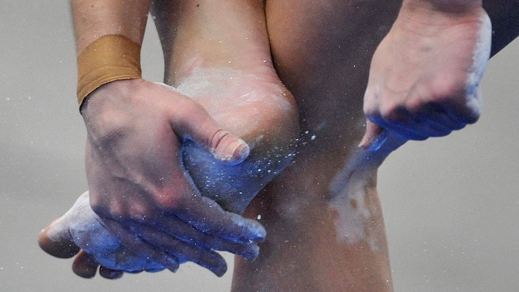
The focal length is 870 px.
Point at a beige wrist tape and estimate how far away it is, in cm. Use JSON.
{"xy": [107, 63], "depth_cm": 72.8}
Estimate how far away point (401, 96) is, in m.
0.55
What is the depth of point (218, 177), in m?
0.70
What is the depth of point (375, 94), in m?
0.56
